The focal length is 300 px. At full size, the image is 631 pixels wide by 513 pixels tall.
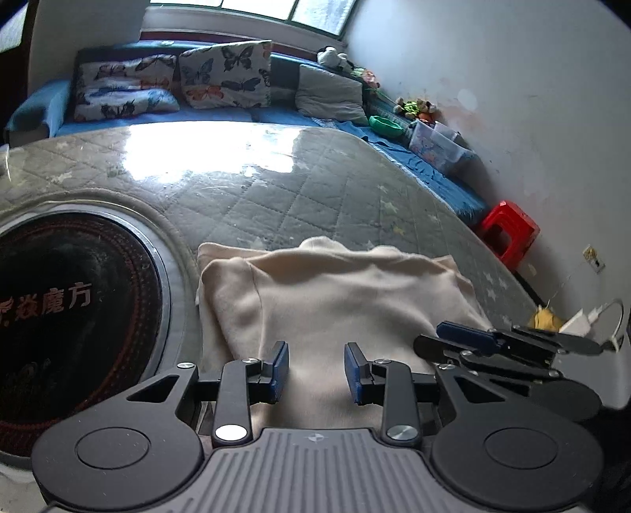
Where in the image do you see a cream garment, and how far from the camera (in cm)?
[335, 296], 21.9 cm

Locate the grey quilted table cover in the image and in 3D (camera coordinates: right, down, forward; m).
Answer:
[315,189], at (-0.001, -0.116, 0.376)

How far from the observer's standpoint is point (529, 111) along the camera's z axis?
53.39 inches

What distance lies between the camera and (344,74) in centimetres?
201.5

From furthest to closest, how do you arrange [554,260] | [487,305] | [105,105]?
[554,260], [105,105], [487,305]

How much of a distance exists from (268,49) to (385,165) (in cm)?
166.5

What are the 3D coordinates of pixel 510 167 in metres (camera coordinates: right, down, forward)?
(1.351, -0.762, 1.601)

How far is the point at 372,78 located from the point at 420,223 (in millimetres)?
2522

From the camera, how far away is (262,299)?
0.191 metres

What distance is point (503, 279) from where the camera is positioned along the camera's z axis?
0.397 meters

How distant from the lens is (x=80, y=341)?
14.6cm

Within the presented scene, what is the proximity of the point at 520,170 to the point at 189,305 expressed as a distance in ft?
7.056

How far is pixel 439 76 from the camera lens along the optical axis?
181.3 centimetres

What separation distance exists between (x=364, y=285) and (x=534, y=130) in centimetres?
208.9

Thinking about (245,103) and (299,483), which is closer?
(299,483)

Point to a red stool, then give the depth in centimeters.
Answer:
(508, 232), 145.9 centimeters

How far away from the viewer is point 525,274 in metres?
1.669

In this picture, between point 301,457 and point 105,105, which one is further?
point 105,105

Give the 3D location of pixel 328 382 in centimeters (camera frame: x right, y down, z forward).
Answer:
(0.7, 6.2, 16.5)

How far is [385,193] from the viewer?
1.450 feet
